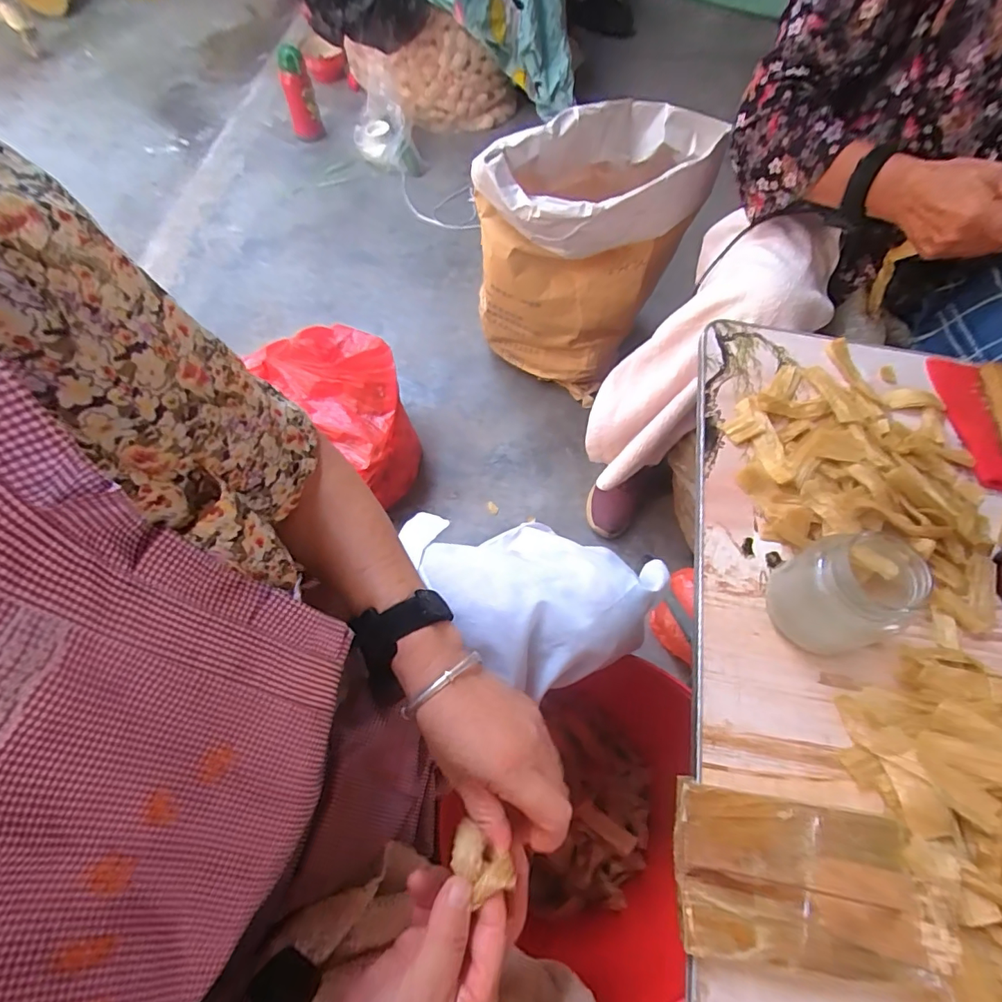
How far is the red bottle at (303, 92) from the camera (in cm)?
126.3
